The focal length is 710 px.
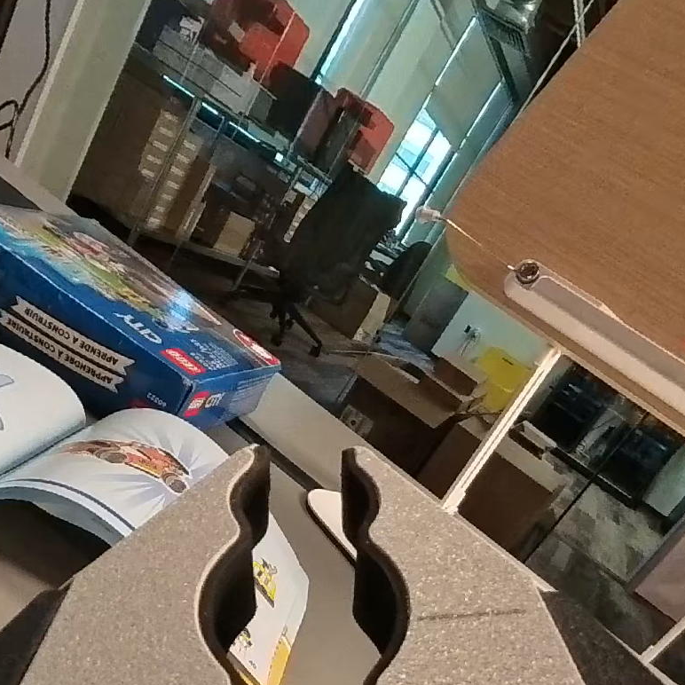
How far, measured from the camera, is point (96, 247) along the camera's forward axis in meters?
0.44

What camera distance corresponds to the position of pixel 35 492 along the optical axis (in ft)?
0.71

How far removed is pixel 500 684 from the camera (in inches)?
2.95

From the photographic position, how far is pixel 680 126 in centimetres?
41.5

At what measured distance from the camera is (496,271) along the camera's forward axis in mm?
412

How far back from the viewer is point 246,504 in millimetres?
115

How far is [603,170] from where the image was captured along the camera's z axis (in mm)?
418

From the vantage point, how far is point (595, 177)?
41.8 centimetres

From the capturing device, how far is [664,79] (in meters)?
0.43
